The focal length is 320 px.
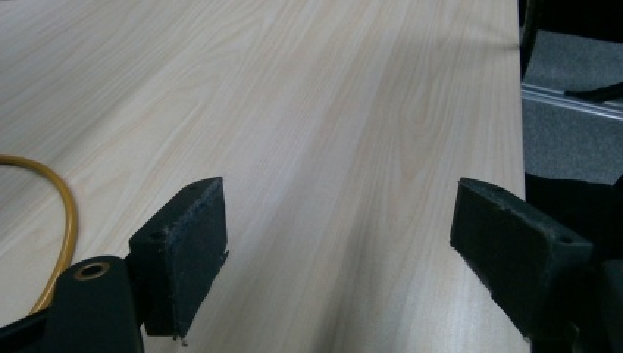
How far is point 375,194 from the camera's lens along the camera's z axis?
0.193 meters

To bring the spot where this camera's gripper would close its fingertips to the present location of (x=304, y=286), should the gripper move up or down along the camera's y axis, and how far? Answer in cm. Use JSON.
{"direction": "down", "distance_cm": 4.8}

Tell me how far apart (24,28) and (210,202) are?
35.5 cm

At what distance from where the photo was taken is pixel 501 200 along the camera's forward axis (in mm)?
81

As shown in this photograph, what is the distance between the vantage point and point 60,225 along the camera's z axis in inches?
7.08

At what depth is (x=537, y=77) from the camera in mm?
1350

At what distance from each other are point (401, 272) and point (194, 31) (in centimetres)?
27.6

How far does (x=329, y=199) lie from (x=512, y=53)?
0.222 m

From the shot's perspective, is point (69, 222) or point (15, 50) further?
point (15, 50)

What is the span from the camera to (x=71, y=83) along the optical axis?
0.829 ft

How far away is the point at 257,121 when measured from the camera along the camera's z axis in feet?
0.749

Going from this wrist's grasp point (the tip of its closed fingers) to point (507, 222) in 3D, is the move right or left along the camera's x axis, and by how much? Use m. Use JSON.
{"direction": "right", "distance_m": 0.037}

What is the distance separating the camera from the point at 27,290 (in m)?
0.160

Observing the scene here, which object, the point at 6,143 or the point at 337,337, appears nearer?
the point at 337,337

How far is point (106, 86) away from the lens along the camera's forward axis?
0.251m

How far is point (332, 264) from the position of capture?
16.8cm

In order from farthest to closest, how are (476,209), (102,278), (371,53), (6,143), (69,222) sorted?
(371,53) > (6,143) > (69,222) > (476,209) > (102,278)

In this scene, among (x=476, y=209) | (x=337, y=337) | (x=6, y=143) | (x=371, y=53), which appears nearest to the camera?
(x=476, y=209)

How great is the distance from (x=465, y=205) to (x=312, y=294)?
0.095 meters

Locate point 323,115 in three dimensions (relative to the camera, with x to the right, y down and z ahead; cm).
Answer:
(0.9, -4.4, 23.2)

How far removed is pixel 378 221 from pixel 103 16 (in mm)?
332

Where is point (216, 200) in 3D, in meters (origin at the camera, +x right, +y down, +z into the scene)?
(-0.027, 0.007, 0.091)

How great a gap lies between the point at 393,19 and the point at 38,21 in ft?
1.125

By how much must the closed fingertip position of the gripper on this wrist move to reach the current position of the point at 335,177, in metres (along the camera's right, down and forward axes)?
(0.005, -0.007, 0.087)

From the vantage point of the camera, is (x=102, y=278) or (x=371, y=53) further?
(x=371, y=53)

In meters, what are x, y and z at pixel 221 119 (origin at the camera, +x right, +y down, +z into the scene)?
(-0.065, -0.041, 0.229)

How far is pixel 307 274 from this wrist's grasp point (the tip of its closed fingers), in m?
0.068
